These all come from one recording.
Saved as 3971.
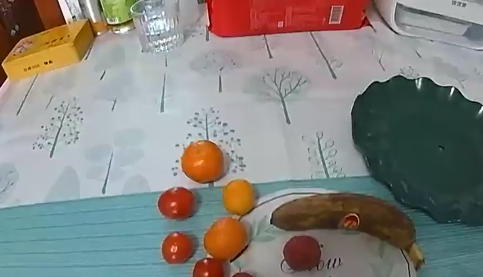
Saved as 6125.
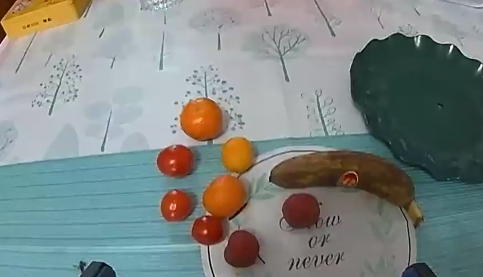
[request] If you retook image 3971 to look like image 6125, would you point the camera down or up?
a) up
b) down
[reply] b)
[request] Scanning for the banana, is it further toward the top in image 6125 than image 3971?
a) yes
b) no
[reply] a)
